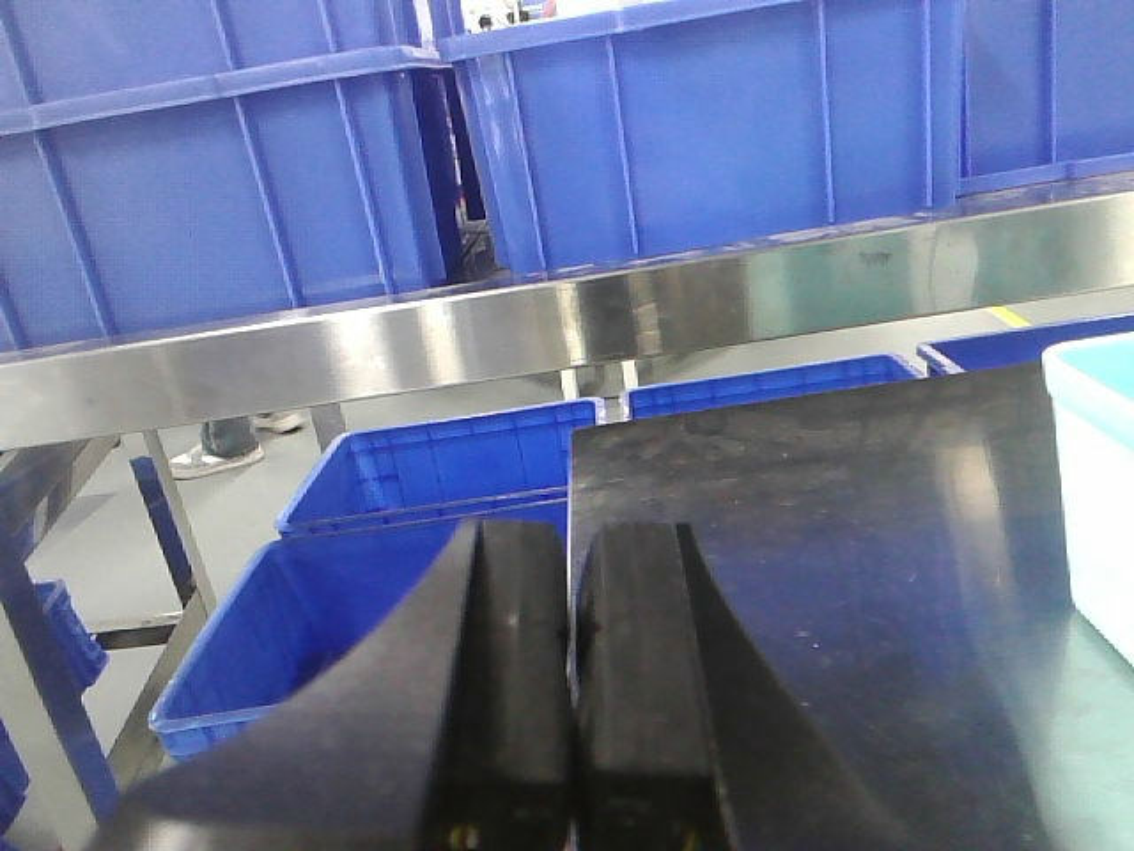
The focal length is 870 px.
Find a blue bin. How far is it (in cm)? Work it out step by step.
Location: (675, 124)
Edge pixels: (476, 158), (959, 80)
Span in pixels = √((959 − 476)² + (158 − 80)²) = 489 px
Physical span ≈ 32.0 cm
Depth = focal length × physical span / span in pixels = 870 × 32.0 / 489 = 56.9 cm
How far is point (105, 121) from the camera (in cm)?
57.9
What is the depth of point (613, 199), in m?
0.600
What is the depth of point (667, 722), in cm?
7.9
